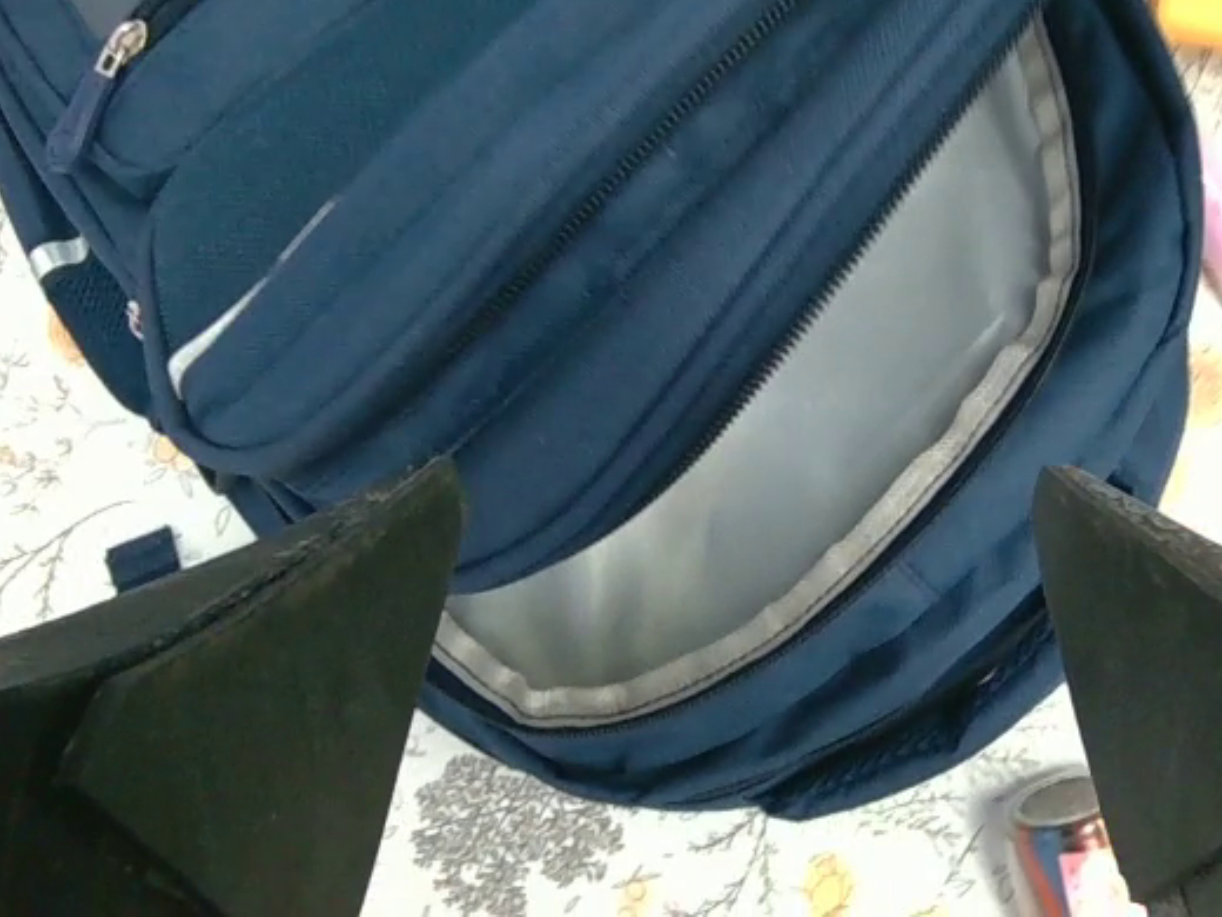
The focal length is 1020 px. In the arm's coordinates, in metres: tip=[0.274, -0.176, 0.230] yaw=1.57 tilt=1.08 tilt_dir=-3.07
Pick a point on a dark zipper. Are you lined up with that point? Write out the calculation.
Dark zipper: pixel (165, 5)
Where the gripper would land if lowered straight down: (799, 513)
Offset right in the image ≈ -0.195 m
Offset up in the image ≈ 0.156 m
Image right, in the arm's axes = (cos(yaw), sin(yaw)) = (cos(1.57), sin(1.57)) = (0.001, 1.000)
Image up, in the arm's axes = (-sin(yaw), cos(yaw)) = (-1.000, 0.001)
Move = offset right × image right + offset up × image up = -0.195 × (0.001, 1.000) + 0.156 × (-1.000, 0.001) = (-0.156, -0.195) m
Target = tip + move = (0.274, -0.176) + (-0.156, -0.195) = (0.118, -0.371) m
Distance to move = √((-0.156)² + (-0.195)²) = 0.250 m
Lined up (within 0.02 m)? 0.250 ≥ 0.02, so no
